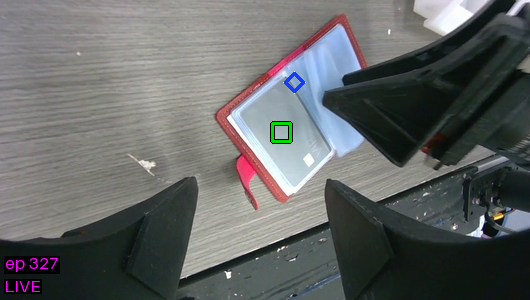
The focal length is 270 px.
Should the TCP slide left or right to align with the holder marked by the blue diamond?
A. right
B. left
A
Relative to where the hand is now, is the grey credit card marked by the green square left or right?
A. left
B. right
B
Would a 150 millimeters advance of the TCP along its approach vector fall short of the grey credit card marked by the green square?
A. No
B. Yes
A
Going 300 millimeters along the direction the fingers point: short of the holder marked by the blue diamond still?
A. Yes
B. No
B
